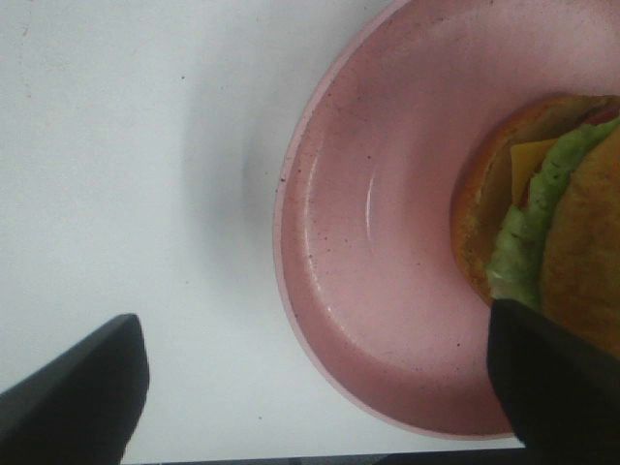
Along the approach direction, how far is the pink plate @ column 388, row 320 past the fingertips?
about 8.3 centimeters
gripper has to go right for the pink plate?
yes
